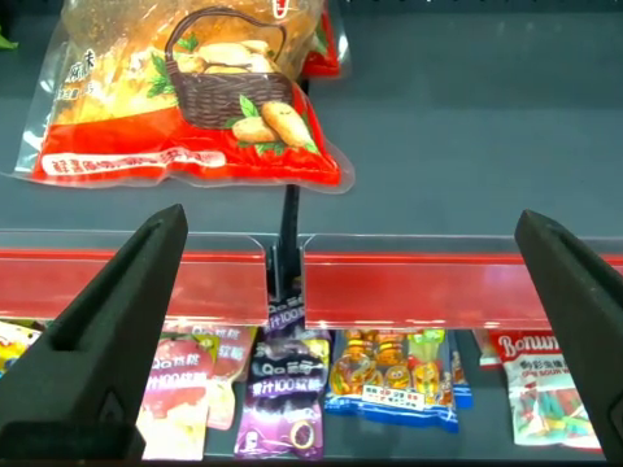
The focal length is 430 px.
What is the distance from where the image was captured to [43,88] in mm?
274

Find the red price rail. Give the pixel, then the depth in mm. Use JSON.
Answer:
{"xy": [428, 280], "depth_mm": 214}

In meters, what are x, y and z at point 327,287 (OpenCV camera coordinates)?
(0.008, 0.028, 0.219)

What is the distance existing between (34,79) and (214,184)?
0.692 ft

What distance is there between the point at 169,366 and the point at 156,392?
3.8 cm

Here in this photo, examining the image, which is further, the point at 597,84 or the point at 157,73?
the point at 597,84

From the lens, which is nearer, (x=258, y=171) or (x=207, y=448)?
(x=258, y=171)

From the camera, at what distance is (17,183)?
0.853 feet

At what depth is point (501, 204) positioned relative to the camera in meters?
0.234

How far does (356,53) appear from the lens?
352 mm

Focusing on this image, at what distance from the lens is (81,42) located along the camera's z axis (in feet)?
0.874

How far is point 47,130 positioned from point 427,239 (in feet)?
0.765

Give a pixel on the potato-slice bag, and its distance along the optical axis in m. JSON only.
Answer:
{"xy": [188, 90], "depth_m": 0.231}

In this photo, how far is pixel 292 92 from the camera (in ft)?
0.772

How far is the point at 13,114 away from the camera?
1.017 ft

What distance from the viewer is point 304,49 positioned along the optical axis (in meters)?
0.281

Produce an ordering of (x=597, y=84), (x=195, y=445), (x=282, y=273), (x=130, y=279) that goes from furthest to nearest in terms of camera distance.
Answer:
(x=195, y=445) → (x=597, y=84) → (x=282, y=273) → (x=130, y=279)

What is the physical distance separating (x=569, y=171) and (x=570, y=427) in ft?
1.467

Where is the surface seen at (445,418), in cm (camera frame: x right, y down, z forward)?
(17.6, 24.2, 54.4)
